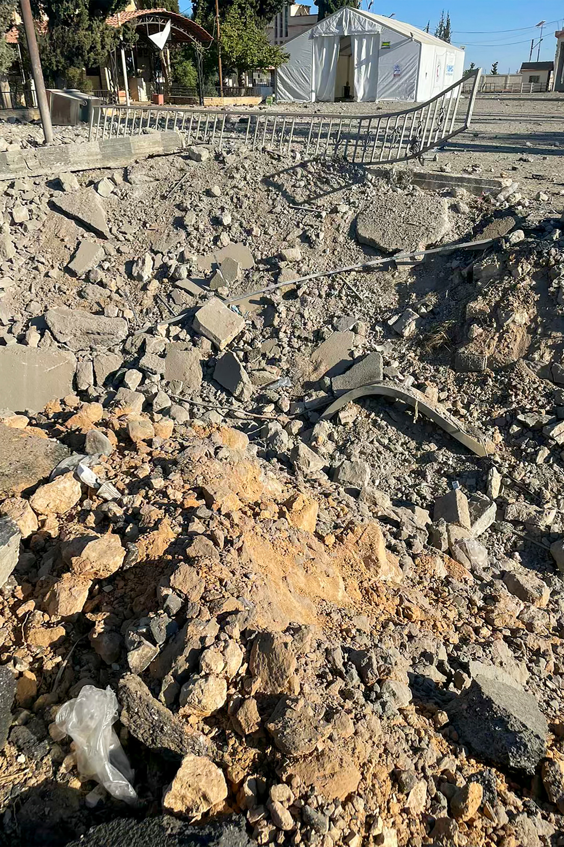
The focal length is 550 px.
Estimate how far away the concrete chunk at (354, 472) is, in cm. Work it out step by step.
Opposite edges: (332, 474), (370, 474)
True span ≈ 34.6 cm
Span in pixels = 370 - 332 = 38 px
Distance = focal length * true span / span in pixels = 550 * 34.6 / 38 = 500.8 cm
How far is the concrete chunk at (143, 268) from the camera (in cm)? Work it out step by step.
Opposite edges: (145, 253), (145, 283)
True span ≈ 38.3 cm
Span in pixels = 283 - 253 = 30 px
Distance = focal length * true span / span in pixels = 550 * 38.3 / 30 = 702.2 cm
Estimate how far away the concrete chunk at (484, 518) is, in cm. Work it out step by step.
Opposite edges: (474, 494), (478, 537)
True span ≈ 36.9 cm
Span in pixels = sqrt((478 - 474)^2 + (537 - 494)^2) = 43 px
Distance = focal length * true span / span in pixels = 550 * 36.9 / 43 = 472.0 cm
